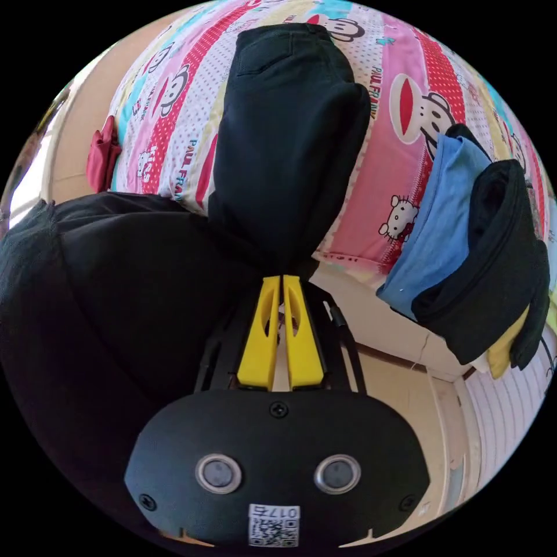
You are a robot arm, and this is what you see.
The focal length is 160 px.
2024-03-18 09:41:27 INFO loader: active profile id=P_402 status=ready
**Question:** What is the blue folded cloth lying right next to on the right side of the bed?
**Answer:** A black folded garment

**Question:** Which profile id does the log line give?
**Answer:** The profile id is P_402.

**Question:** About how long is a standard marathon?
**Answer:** About 42.2 kilometers

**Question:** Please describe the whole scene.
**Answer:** A fisheye view shows a black gripper with yellow fingertips in front of a bed with a colorful, cartoon-printed cover. Dark folded pants lie in the middle of the bed, with blue, black and yellow cloth items to the right and a small red cloth item to the left. A large area of black fabric fills the left side of the view, and a light-colored floor is visible below the bed.

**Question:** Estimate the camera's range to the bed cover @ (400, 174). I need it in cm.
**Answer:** About 21.4cm.

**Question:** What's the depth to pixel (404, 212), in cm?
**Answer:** About 23.9cm.

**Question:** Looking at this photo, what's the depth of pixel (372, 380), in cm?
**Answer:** About 98.6cm.

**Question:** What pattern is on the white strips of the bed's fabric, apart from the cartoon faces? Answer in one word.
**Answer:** Dots

